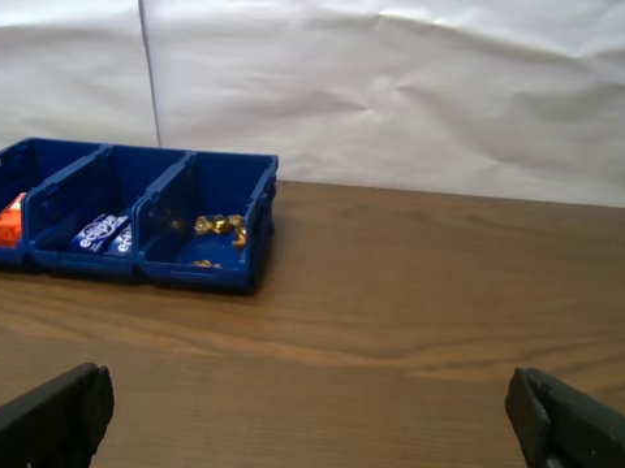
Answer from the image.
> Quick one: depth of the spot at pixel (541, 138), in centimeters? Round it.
The spot at pixel (541, 138) sits about 56 cm away.
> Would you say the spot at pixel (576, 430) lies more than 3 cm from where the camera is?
Yep.
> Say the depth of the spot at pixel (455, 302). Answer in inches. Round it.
I'd estimate 16 in.
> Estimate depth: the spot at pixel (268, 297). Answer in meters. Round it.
Depth: 0.39 m.
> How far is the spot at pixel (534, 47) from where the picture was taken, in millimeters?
Depth: 505 mm.
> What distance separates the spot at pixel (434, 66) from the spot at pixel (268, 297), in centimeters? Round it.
It's about 35 cm.
